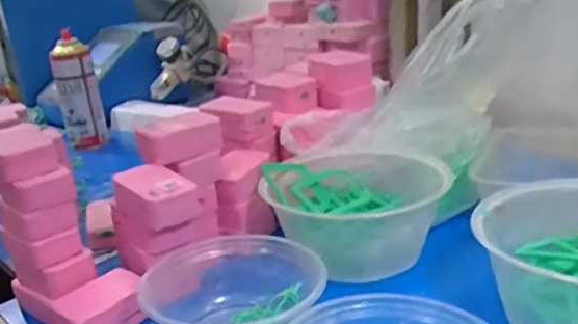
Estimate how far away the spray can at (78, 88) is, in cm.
98.3
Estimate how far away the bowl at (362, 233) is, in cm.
58.3
